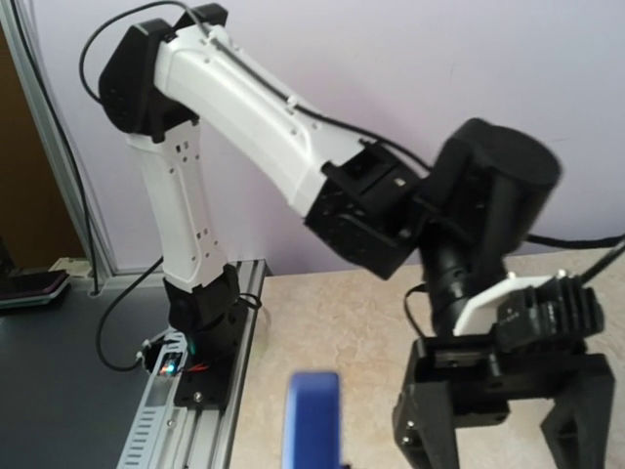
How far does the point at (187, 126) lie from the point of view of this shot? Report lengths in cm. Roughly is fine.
46 cm

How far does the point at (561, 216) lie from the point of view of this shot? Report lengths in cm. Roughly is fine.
79 cm

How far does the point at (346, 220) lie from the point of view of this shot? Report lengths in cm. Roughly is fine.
33 cm

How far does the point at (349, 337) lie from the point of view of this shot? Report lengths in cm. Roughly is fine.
67 cm

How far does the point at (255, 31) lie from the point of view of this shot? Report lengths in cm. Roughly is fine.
65 cm

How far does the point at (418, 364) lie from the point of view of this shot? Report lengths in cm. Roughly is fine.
26 cm

